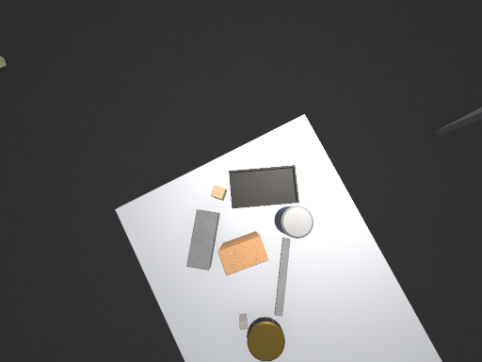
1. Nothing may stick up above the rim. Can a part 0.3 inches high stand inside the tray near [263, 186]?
yes
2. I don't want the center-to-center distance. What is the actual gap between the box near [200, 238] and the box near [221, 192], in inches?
1.2 inches
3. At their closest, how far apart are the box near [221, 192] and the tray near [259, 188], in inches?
0.3 inches
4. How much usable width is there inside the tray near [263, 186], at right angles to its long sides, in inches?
3.3 inches
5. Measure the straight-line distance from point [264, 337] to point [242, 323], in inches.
2.5 inches
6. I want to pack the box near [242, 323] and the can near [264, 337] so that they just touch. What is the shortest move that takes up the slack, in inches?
0.5 inches
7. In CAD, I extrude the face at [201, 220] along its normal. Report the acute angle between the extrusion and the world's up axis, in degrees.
0 deg
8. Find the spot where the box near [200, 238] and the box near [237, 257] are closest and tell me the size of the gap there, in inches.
0.7 inches
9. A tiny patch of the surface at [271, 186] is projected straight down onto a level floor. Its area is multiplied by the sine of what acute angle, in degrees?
90 deg
